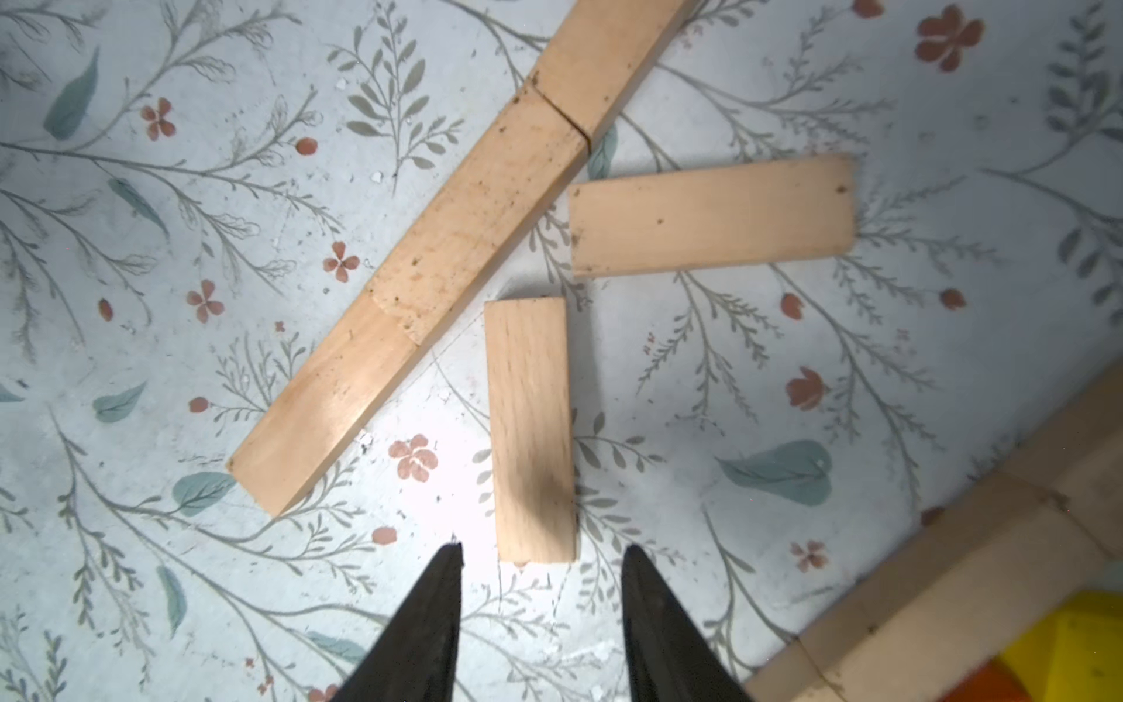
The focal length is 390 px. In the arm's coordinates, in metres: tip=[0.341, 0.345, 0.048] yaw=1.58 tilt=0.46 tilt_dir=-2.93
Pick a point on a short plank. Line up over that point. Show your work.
Short plank: at (528, 426)
Where the gripper would land: (554, 523)
Offset right in the image ≈ -0.008 m
Offset up in the image ≈ 0.027 m
Image right, in the arm's axes = (cos(yaw), sin(yaw)) = (cos(1.58), sin(1.58)) = (-0.009, 1.000)
Image up, in the arm's axes = (-sin(yaw), cos(yaw)) = (-1.000, -0.009)
Move = offset right · image right + offset up · image up = -0.008 · (-0.009, 1.000) + 0.027 · (-1.000, -0.009) = (-0.027, -0.008) m
Target = tip + move = (0.341, 0.345) + (-0.027, -0.008) = (0.314, 0.337) m
Distance to move = √((-0.027)² + (-0.008)²) = 0.028 m
Lined up before the move (within 0.02 m)? 0.028 ≥ 0.02, so no
